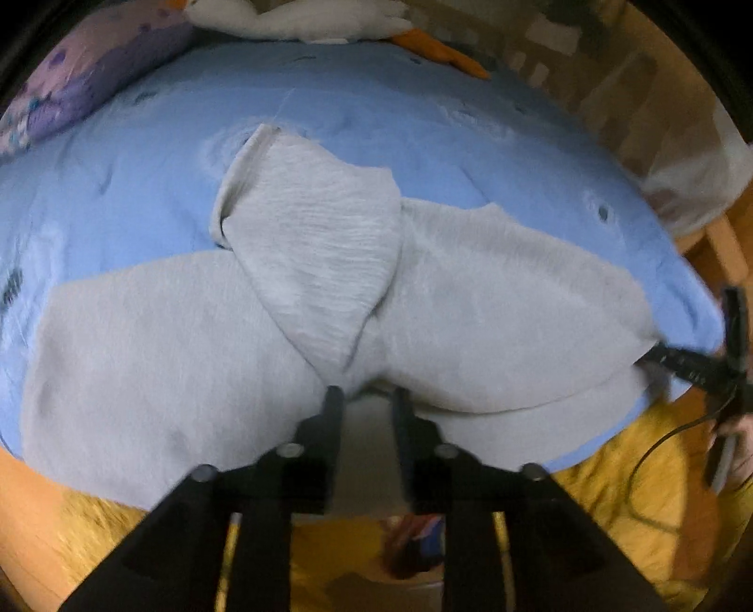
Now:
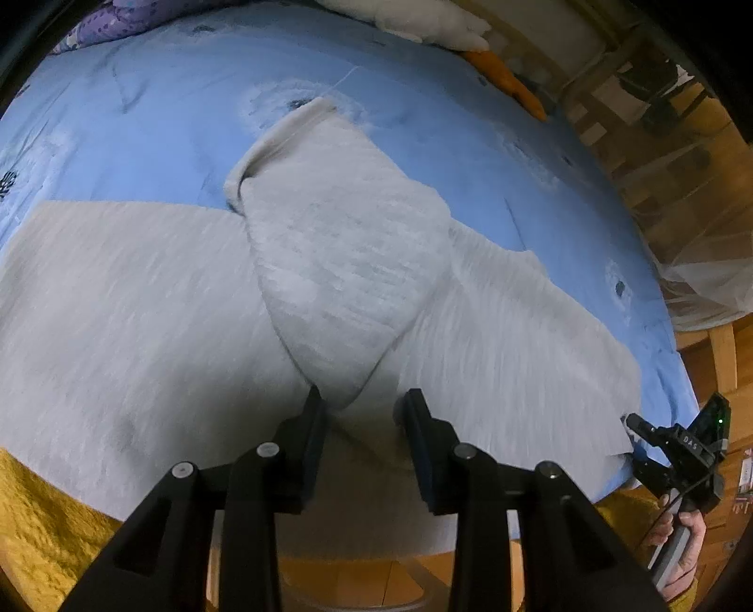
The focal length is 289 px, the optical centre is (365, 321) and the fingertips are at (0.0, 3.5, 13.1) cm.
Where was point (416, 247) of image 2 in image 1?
[375, 231]
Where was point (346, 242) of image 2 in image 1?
[316, 246]
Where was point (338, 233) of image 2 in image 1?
[308, 241]
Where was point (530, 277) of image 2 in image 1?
[496, 227]
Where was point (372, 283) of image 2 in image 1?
[344, 272]
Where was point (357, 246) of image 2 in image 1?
[326, 246]
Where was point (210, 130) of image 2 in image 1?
[182, 189]
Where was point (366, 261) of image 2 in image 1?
[336, 256]
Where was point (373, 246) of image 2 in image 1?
[339, 243]
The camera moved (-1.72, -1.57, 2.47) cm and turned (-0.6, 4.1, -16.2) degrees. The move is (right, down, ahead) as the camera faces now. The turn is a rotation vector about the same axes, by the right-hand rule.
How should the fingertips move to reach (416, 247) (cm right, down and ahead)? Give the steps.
Same point in image 1: (375, 231)
Lens distortion: small
With the camera's turn undone = (375, 231) rotated by (0.6, -4.1, 16.2) degrees = (380, 231)
Parallax in x = 380 − 416 = -36 px
Pixels from centre = 380 − 365 = 15 px
Depth = (focal length × move right − pixels from centre × move ahead) / parallax = (289 × (-1.72) − 15 × 2.47) / (-36) = (-497.08 − 37.05) / (-36) = -534.13 / (-36) = 14.8 cm
Right of the camera ≈ 2.8 cm
Down from the camera ≈ -3.9 cm
Offset = (right, down, depth) − fingertips = (2.8, -3.9, 14.8) − (0.0, 3.5, 13.1) = (2.8, -7.4, 1.7) cm
Would closing now pinch that exact spot? no
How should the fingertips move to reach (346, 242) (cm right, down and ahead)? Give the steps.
Same point in image 1: (316, 246)
Lens distortion: small
With the camera's turn undone = (316, 246) rotated by (0.6, -4.1, 16.2) degrees = (318, 228)
Parallax in x = 318 − 346 = -28 px
Pixels from centre = 318 − 365 = -47 px
Depth = (focal length × move right − pixels from centre × move ahead) / parallax = (289 × (-1.72) − (-47) × 2.47) / (-28) = (-497.08 − (-116.09)) / (-28) = -380.99 / (-28) = 13.6 cm
Right of the camera = (x − centre x) × depth / focal length = (346 − 365) × 13.6 / 289 = -0.9 cm
Down from the camera = (y − centre y) × depth / focal length = (242 − 321) × 13.6 / 289 = -3.7 cm
Offset = (right, down, depth) − fingertips = (-0.9, -3.7, 13.6) − (0.0, 3.5, 13.1) = (-0.9, -7.2, 0.5) cm
Would closing now pinch that exact spot? no
